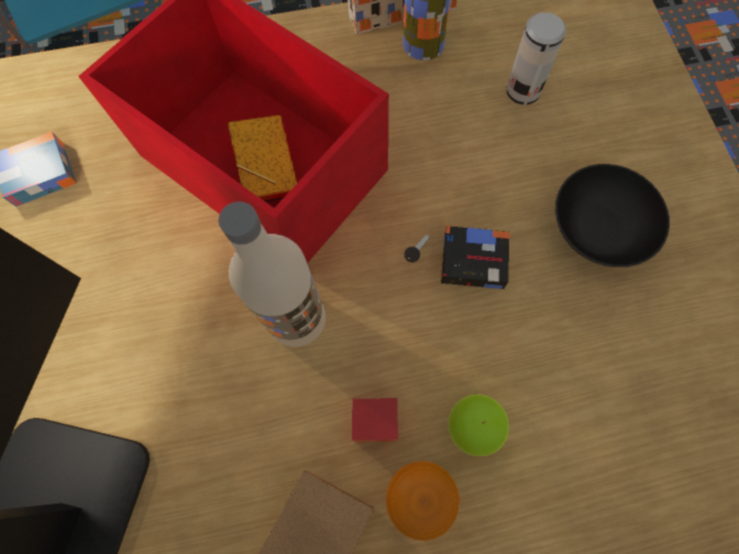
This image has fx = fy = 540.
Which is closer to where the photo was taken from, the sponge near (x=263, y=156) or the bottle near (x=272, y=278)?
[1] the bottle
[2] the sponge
1
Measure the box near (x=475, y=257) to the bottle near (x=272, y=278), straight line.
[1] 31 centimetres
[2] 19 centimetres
1
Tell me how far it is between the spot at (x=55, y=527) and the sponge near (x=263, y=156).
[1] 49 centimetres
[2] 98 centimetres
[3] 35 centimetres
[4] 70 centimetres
1
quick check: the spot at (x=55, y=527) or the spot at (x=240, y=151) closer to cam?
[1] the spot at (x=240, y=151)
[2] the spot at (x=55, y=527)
2
